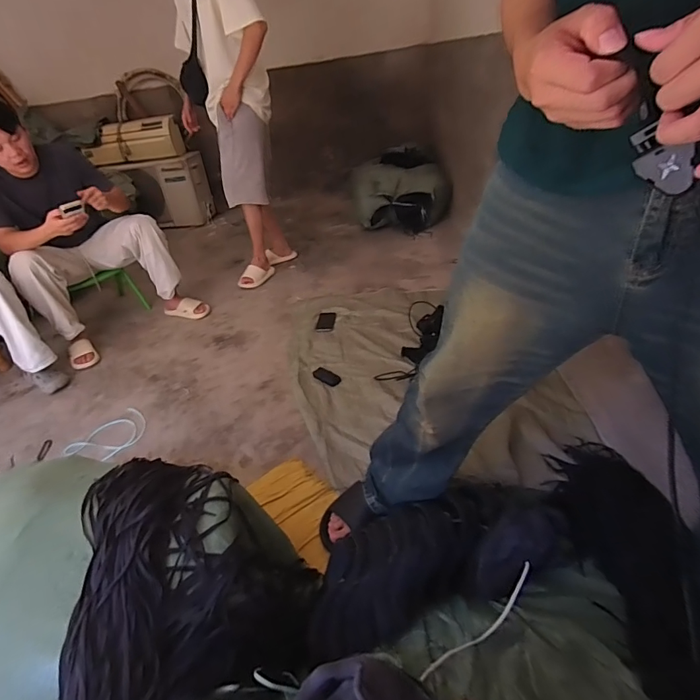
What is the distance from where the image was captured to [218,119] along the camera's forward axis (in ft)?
6.462

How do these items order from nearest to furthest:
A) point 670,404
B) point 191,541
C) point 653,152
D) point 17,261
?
point 653,152, point 670,404, point 191,541, point 17,261

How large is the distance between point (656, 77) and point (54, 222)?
1.868m

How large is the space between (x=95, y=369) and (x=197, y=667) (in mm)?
1527

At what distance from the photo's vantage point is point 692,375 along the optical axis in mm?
527

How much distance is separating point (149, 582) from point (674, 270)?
31.75 inches

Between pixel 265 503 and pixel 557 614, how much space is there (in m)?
0.714

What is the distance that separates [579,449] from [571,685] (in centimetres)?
63.1

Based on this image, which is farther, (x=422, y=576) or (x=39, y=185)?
(x=39, y=185)

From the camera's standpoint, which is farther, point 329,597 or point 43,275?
point 43,275

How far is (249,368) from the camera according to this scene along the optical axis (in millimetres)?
1707

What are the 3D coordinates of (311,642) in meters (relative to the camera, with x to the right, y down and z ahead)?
(-0.075, 0.534, 0.795)

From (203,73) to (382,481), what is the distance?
1.966m

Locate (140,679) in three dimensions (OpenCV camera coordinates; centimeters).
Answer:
(-28.5, 44.4, 56.8)

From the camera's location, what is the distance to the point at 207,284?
2508mm

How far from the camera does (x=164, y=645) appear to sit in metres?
0.624

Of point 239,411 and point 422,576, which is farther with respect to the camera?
point 239,411

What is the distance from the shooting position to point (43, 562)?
0.658m

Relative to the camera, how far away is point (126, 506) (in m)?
0.715

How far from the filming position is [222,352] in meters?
1.812

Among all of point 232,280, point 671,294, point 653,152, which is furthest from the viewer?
point 232,280

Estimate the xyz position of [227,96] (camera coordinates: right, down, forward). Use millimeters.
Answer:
(-576, -1182, 1890)

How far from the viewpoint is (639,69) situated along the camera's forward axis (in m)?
0.303
